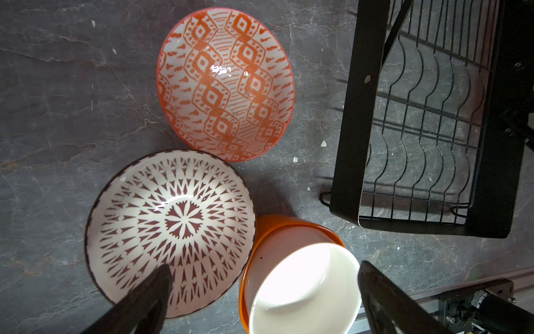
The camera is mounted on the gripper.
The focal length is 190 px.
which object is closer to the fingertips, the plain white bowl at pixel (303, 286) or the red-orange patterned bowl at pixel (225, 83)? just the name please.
plain white bowl
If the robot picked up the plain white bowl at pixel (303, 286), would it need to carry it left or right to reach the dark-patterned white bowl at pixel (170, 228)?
left
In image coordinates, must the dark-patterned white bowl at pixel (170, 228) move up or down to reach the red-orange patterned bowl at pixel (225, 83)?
up
